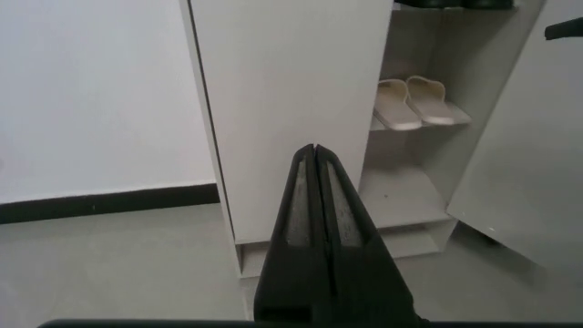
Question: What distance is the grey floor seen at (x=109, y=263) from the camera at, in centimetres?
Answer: 75.8 cm

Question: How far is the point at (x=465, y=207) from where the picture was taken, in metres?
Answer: 0.651 m

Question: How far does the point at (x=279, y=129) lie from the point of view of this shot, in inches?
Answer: 18.0 in

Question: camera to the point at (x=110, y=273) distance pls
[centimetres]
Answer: 74.0 cm

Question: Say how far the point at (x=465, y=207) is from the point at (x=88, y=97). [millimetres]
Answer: 868 mm

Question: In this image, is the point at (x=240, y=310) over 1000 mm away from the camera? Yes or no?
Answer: no

